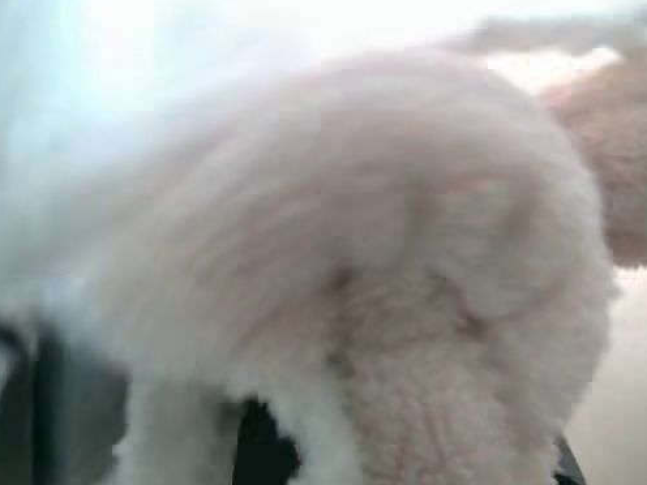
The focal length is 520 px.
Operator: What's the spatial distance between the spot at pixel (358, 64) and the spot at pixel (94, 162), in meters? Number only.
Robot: 0.034
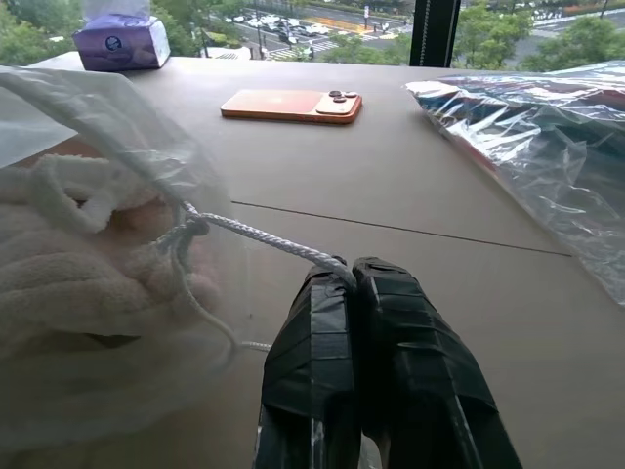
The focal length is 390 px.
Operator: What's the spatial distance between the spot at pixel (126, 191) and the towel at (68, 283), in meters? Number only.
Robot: 0.036
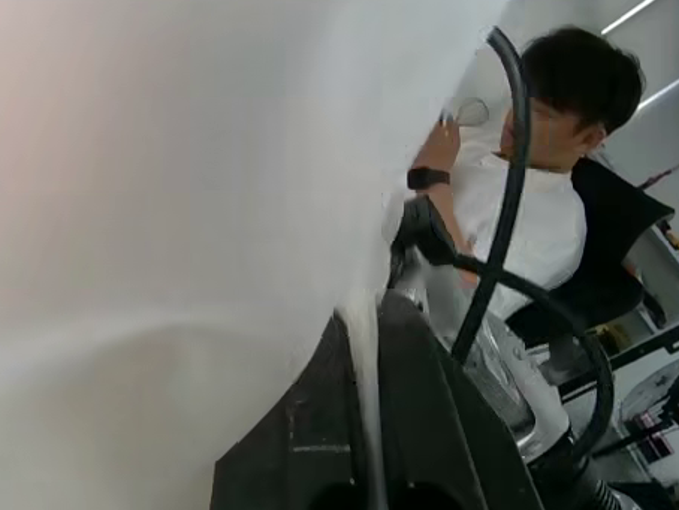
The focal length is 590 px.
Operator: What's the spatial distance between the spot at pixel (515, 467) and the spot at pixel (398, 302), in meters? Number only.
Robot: 0.028
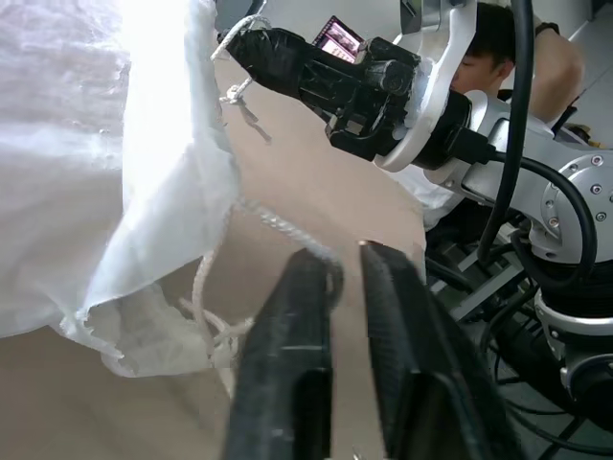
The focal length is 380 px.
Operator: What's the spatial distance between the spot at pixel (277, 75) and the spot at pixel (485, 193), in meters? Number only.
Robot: 0.134
